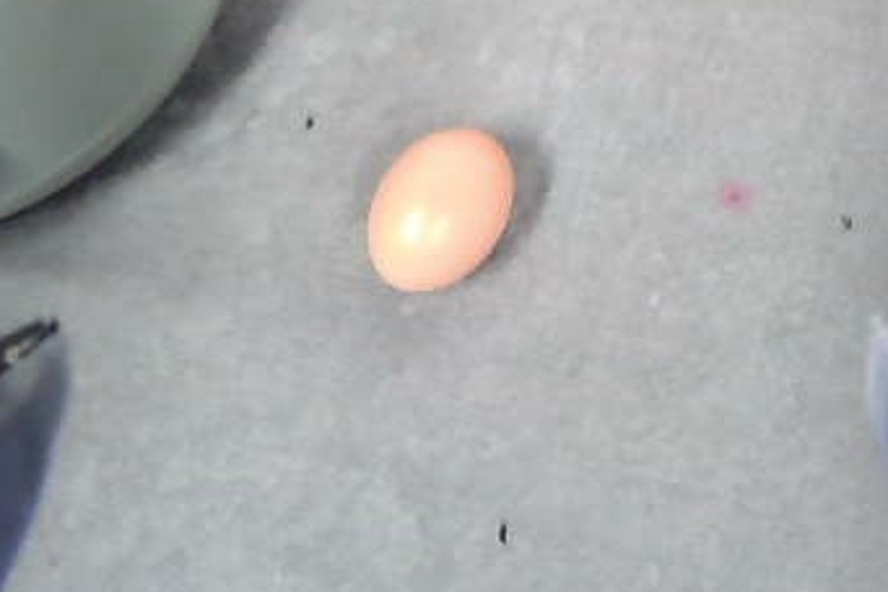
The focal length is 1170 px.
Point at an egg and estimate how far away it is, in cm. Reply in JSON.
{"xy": [442, 201], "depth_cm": 37.4}
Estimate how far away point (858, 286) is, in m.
0.373
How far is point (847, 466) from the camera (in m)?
0.351
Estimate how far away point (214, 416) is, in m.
0.397
